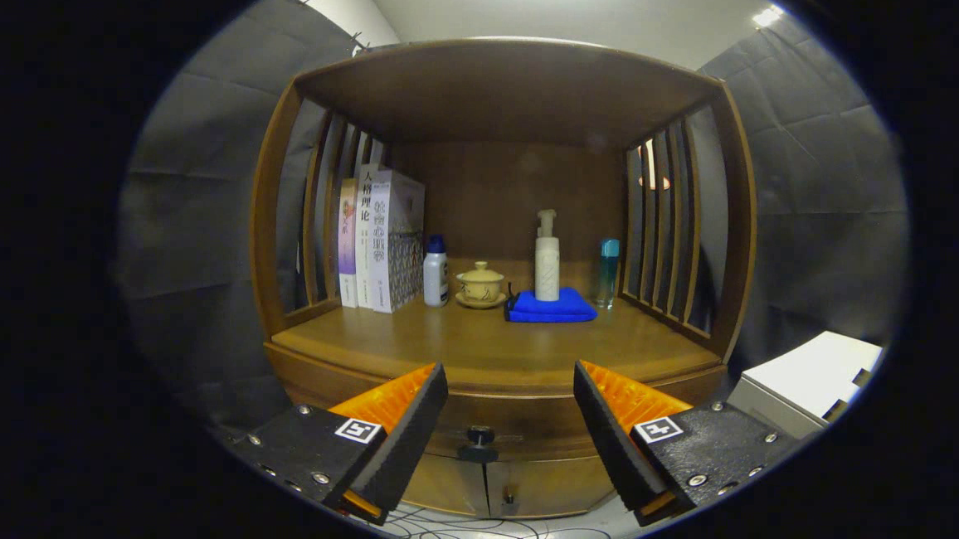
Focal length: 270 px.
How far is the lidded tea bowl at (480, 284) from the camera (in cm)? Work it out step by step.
Actual size ≈ 7.1 cm
Opposite edges: (459, 286), (502, 283)
Apparent size = sqrt((502 - 459)^2 + (286 - 283)^2) = 43 px
Depth = focal length * actual size / apparent size = 270 * 7.1 / 43 = 44.6 cm
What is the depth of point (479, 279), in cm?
43.3
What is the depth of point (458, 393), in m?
0.21
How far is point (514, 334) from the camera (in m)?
0.34
